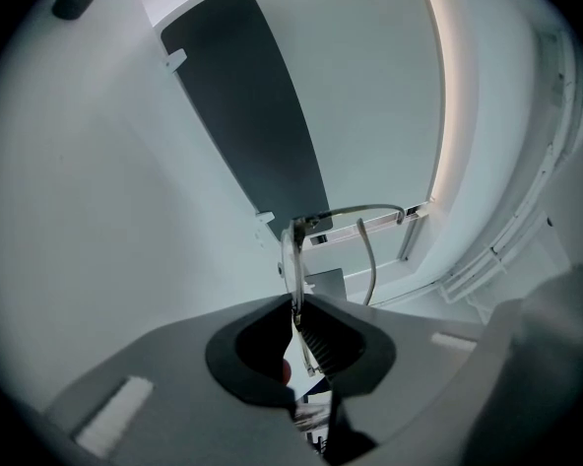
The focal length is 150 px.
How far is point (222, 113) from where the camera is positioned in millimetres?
294

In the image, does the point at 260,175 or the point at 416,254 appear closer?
the point at 260,175

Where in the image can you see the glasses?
(297, 240)

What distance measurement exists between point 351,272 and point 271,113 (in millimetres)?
1543

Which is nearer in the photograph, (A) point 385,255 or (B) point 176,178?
(B) point 176,178

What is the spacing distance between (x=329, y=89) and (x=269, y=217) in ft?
1.693

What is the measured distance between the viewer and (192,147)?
27.4 centimetres

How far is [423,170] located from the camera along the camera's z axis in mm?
625

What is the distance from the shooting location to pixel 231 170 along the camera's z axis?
41.4 centimetres

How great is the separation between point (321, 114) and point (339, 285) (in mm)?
1012

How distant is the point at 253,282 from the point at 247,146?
374mm

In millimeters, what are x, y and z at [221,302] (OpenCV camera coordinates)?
(-137, 136, 263)

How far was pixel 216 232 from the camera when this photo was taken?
12.14 inches

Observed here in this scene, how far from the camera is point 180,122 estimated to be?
0.238 meters

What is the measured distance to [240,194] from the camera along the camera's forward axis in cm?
45.2

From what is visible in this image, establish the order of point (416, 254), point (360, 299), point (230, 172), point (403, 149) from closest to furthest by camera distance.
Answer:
1. point (230, 172)
2. point (403, 149)
3. point (416, 254)
4. point (360, 299)

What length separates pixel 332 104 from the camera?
425 mm

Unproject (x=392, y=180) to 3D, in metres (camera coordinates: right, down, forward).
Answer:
(0.544, -0.280, 0.677)
